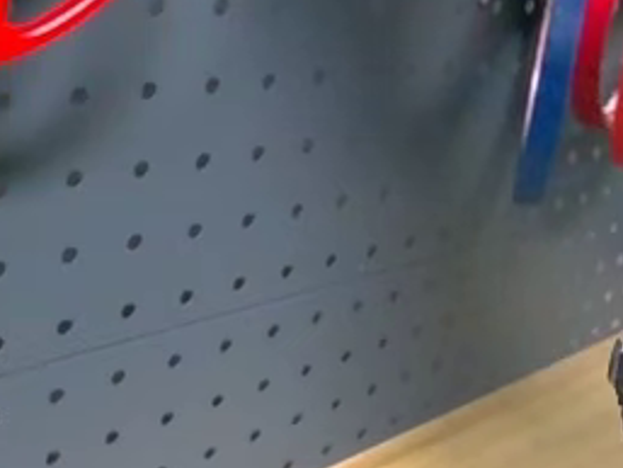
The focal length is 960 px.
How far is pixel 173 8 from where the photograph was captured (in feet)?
0.918

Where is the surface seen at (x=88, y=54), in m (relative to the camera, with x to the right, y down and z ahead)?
(-0.062, -0.050, 0.265)

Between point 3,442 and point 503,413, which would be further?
point 503,413

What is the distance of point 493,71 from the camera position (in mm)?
404

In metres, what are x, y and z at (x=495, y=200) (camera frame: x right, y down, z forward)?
(0.081, -0.015, 0.445)

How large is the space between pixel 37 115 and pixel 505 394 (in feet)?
1.108

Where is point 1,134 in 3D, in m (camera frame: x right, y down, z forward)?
(-0.084, -0.027, 0.254)

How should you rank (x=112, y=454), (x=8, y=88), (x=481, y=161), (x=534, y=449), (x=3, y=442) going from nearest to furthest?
1. (x=8, y=88)
2. (x=3, y=442)
3. (x=112, y=454)
4. (x=481, y=161)
5. (x=534, y=449)

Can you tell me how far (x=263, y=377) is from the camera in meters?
0.378

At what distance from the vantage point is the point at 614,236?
1.811 ft

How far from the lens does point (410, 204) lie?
15.79 inches

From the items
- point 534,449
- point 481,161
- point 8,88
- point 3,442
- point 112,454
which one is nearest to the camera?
point 8,88

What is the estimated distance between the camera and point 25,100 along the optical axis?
10.08 inches

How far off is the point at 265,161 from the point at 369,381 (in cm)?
14.1

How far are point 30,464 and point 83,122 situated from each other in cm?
11.9

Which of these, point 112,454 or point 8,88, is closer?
point 8,88

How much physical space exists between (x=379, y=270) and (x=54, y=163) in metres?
0.170

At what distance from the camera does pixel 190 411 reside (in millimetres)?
356

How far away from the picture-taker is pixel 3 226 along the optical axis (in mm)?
265

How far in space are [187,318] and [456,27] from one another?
15.1cm

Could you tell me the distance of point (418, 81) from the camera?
0.372m

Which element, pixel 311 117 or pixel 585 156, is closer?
pixel 311 117

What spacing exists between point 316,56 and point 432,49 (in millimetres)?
62
